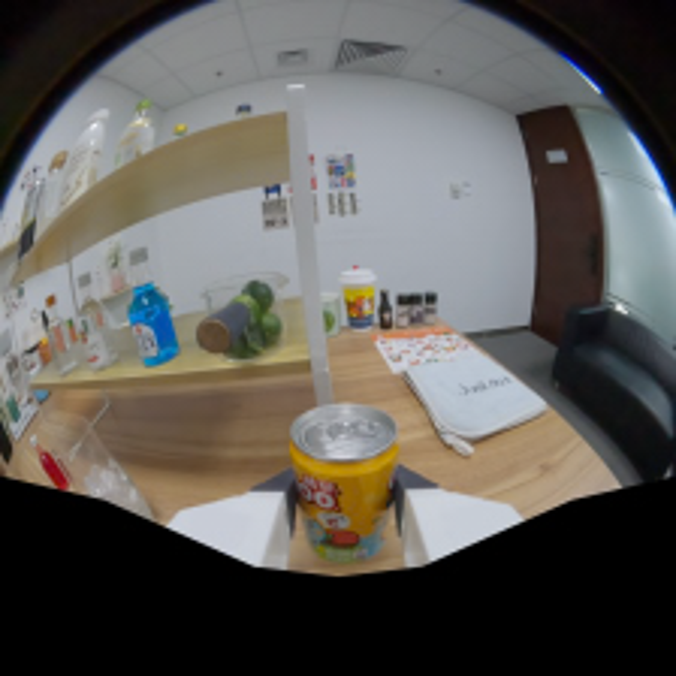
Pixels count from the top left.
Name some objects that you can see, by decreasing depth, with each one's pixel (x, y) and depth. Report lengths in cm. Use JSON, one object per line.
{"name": "spice jar", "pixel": [430, 312], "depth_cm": 64.6}
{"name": "spice jar", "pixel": [402, 315], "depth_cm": 64.5}
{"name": "yellow and white cup", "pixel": [357, 282], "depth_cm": 59.6}
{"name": "green lime", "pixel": [273, 327], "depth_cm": 18.4}
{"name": "clear plastic container", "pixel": [270, 321], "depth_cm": 18.1}
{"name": "wooden shelf", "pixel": [191, 366], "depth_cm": 17.9}
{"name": "green lime", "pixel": [264, 297], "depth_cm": 17.3}
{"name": "clear glass bottle", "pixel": [149, 315], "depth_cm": 16.8}
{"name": "green lime", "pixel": [251, 303], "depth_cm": 16.7}

